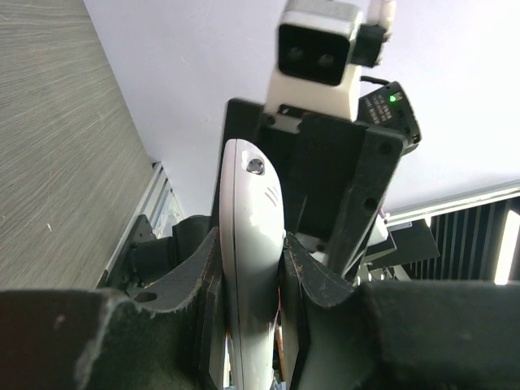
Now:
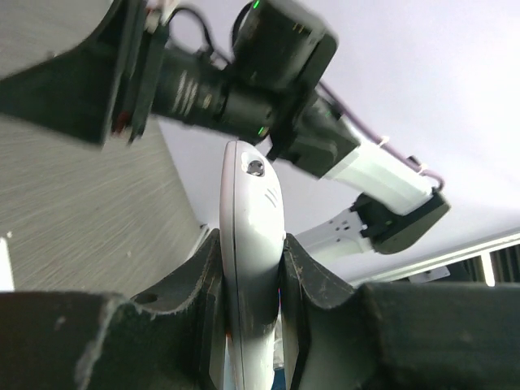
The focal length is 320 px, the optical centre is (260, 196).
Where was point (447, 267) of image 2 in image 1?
[412, 221]
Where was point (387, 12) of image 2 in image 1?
out of view
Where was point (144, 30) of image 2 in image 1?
out of view
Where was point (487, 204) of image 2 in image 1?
[467, 162]
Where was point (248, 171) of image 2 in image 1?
moved
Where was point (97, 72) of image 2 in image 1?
out of view
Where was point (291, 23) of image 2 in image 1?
out of view
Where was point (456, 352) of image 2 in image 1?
on the gripper
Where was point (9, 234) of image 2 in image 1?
out of view
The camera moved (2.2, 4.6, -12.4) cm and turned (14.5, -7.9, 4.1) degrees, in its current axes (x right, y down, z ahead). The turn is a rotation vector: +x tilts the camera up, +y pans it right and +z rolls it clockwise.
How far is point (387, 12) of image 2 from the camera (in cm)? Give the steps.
Match in image 1: out of view, so can't triangulate
Depth by eye ≈ 72.9 cm
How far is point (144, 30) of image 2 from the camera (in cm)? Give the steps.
Match in image 1: out of view, so can't triangulate
Depth by eye ≈ 20.5 cm
